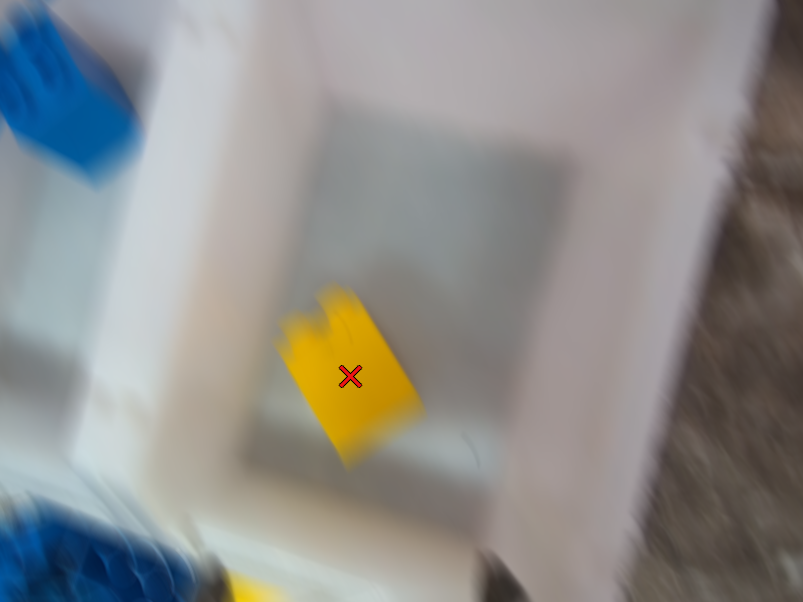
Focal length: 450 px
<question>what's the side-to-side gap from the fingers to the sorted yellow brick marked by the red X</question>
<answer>0.1cm right</answer>
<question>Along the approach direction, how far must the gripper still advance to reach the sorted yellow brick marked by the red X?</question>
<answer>about 6.4cm</answer>
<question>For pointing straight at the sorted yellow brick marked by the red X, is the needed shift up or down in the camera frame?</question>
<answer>up</answer>
